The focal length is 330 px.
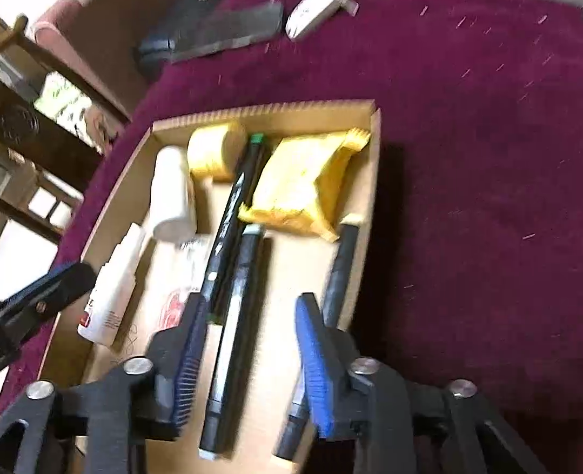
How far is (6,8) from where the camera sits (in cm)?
150.0

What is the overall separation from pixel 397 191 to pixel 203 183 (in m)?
0.148

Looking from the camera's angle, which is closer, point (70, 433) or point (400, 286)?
point (70, 433)

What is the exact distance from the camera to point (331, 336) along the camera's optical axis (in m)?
0.097

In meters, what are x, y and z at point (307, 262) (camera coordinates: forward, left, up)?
(0.200, -0.009, -0.015)

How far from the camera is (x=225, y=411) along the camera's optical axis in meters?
0.165

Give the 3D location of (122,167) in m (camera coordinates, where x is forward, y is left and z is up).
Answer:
(0.317, 0.179, 0.074)

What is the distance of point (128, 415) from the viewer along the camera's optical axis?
6.0 cm

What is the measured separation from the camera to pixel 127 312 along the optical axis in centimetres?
22.8

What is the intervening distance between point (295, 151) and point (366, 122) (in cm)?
5.1

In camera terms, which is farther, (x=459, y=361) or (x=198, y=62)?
(x=198, y=62)

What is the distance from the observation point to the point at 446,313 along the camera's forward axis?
0.164 meters

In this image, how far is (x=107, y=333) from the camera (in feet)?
0.688

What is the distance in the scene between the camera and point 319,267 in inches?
7.72

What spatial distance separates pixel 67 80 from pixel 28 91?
233.0 centimetres

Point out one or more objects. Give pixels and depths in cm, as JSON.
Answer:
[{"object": "red label", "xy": [87, 319], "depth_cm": 20.4}, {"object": "shallow brown cardboard tray", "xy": [366, 168], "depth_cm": 20.2}]

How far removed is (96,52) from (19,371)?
3.767ft
